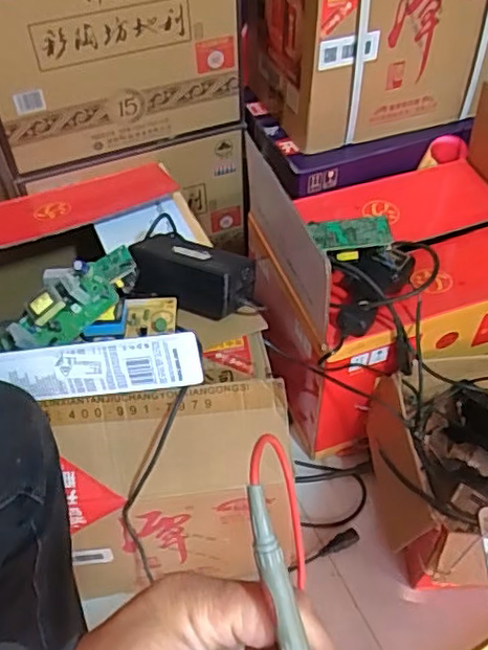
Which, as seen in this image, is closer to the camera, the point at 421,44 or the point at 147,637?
the point at 147,637

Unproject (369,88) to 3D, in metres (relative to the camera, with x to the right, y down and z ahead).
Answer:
(0.182, -0.344, 0.929)

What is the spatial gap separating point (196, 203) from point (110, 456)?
0.616m

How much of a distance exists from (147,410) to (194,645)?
1.351 ft

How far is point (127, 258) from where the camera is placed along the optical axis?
0.752 metres

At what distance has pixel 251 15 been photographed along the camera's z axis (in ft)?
3.222

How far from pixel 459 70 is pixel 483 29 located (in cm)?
6.2

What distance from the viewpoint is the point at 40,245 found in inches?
35.93

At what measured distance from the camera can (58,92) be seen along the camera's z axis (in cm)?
90.9

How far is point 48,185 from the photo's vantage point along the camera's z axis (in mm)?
1000

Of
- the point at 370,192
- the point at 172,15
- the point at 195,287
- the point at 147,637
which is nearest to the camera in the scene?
the point at 147,637

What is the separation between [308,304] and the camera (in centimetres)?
78.8

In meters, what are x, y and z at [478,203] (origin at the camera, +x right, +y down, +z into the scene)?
(0.355, -0.184, 0.964)

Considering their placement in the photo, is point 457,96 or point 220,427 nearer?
point 220,427

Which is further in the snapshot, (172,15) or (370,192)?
(370,192)

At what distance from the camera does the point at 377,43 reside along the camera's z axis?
0.879 metres

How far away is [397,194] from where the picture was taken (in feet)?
3.239

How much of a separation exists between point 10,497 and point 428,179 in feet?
2.544

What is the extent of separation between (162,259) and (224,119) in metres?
0.381

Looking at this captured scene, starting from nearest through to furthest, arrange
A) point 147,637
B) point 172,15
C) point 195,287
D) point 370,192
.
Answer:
point 147,637 → point 195,287 → point 172,15 → point 370,192

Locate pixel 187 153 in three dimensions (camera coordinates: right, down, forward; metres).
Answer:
(-0.093, -0.285, 1.062)

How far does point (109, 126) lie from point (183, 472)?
0.564m

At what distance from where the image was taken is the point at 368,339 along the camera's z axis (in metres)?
0.801
